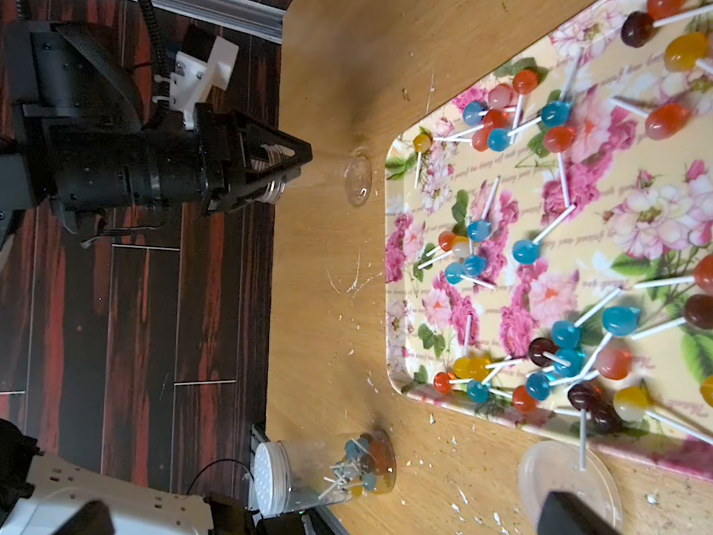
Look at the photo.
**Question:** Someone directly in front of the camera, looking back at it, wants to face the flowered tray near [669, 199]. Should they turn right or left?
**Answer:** Left.

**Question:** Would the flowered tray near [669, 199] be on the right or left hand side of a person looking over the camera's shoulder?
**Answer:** Right.

